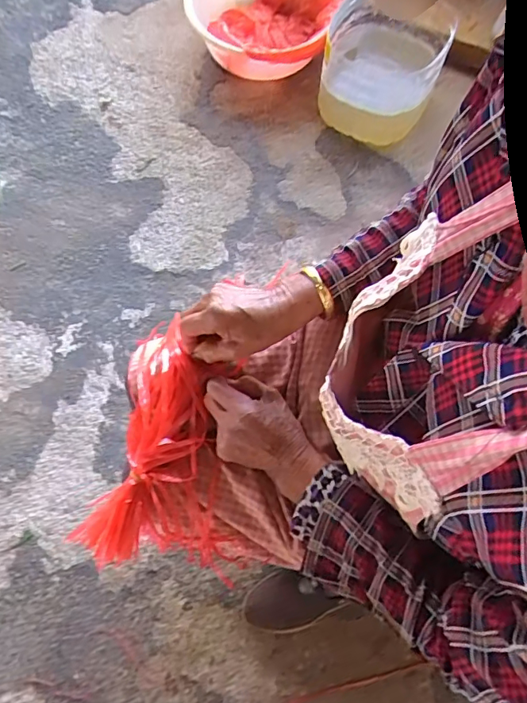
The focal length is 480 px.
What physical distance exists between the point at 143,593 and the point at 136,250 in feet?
2.229

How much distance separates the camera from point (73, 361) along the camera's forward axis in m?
0.967

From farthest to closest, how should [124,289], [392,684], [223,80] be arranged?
[223,80] > [124,289] > [392,684]

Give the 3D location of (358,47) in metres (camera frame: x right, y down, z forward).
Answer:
(0.224, -0.719, 1.133)

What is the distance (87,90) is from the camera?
1172 millimetres

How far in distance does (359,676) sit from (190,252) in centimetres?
85.2

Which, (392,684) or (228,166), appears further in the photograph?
(228,166)

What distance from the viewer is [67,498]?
34.99 inches

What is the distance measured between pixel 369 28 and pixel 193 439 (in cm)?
106.1

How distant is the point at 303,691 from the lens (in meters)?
0.789

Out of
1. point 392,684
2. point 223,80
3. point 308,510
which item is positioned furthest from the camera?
point 223,80

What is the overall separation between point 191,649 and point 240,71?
1.237 metres

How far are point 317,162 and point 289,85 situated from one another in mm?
211

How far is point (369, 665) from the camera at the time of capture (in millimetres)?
801

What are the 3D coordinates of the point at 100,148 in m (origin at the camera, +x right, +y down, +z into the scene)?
(-0.384, -0.479, 1.120)

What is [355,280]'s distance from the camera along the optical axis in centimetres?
48.9

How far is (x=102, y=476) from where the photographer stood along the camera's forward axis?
90.0 centimetres

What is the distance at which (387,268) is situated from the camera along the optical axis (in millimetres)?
489

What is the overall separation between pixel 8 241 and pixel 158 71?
22.26 inches

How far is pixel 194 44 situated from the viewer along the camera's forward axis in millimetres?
1209

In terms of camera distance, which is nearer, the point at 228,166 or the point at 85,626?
the point at 85,626

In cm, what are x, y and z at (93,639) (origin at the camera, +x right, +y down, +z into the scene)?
(-29.0, 48.9, 81.3)
